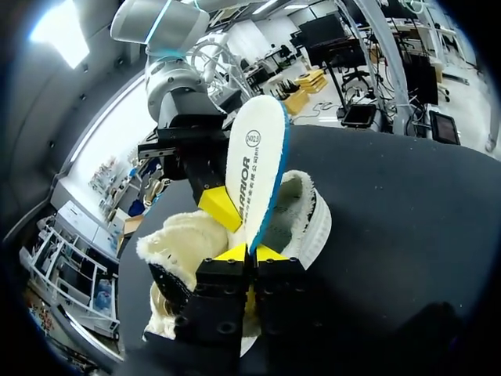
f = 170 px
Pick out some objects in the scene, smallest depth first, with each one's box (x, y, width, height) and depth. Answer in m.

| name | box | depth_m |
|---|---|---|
| cardboard box | [123, 215, 21, 21] | 1.092 |
| yellow box | [283, 89, 26, 27] | 1.978 |
| yellow box | [295, 69, 28, 16] | 2.069 |
| yellow box | [301, 76, 26, 16] | 2.153 |
| yellow box | [305, 80, 22, 14] | 2.154 |
| black office chair | [279, 45, 17, 20] | 4.292 |

